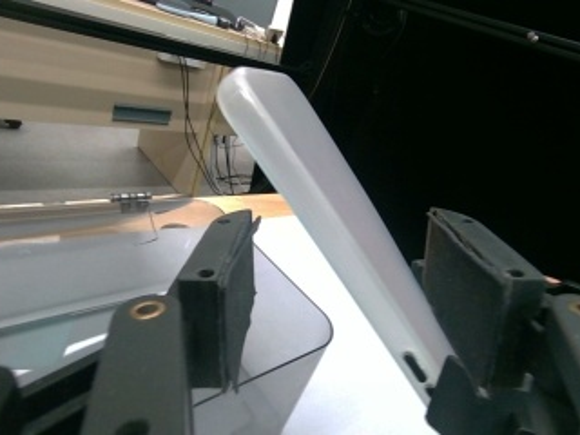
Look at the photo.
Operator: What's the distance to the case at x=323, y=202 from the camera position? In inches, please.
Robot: About 4.3 inches
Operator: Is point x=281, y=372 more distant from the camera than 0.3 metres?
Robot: No
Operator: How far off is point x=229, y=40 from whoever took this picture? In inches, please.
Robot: About 55.4 inches
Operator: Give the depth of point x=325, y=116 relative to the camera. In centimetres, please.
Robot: About 143.6 centimetres
